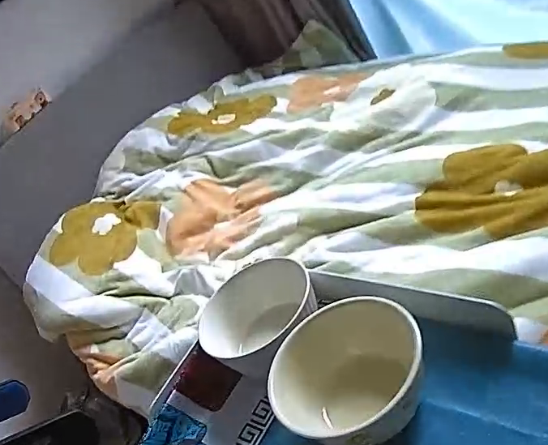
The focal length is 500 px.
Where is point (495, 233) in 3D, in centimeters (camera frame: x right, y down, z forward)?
(30.7, 0.9, 64.9)

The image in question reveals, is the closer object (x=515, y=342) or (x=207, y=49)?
(x=515, y=342)

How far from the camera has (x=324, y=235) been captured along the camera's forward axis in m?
0.859

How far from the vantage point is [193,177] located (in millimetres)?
1184

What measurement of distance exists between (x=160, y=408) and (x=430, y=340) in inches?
9.75

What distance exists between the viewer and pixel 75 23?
1437mm

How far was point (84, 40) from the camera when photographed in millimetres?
1463

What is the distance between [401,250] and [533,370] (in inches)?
17.00

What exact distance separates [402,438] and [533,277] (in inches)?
13.13

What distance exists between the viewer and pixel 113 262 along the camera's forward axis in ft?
3.388

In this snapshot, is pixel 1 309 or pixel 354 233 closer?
pixel 354 233

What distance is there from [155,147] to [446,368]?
3.663ft

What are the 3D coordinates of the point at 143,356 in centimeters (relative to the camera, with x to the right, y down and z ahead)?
(-24.3, 22.8, 86.0)

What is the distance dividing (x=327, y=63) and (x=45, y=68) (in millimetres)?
908

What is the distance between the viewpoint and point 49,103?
1.317 metres

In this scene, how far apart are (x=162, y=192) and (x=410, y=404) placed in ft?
3.201

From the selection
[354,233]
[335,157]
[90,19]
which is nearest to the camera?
[354,233]

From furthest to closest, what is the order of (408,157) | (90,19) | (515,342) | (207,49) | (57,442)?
(207,49) → (90,19) → (408,157) → (515,342) → (57,442)

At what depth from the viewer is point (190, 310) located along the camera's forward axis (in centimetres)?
90.3

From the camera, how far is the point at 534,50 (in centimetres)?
96.0

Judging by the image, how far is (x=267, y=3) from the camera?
1589 mm

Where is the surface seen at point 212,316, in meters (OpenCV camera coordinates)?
(-0.057, 0.083, 0.448)

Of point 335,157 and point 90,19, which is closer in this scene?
point 335,157
